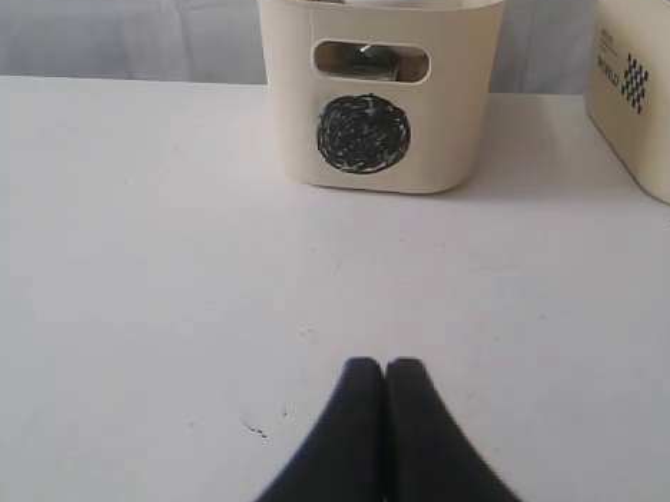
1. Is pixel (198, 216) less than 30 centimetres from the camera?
no
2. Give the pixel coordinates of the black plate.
I don't see a black plate.
